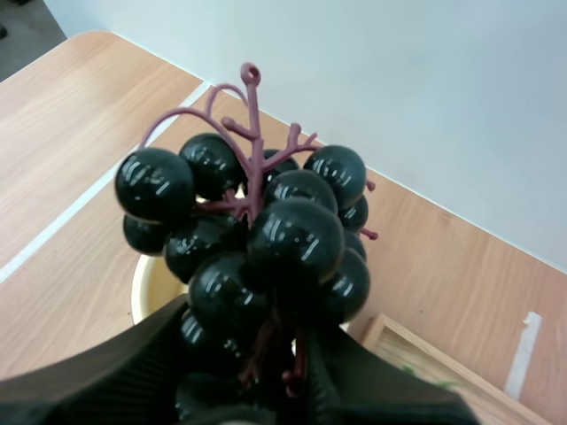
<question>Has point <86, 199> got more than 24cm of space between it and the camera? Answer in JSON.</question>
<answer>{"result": true}</answer>
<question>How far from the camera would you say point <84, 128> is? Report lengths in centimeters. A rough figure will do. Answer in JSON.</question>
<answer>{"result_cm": 42}</answer>
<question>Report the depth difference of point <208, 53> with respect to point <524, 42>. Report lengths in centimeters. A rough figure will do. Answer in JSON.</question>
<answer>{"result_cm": 20}</answer>
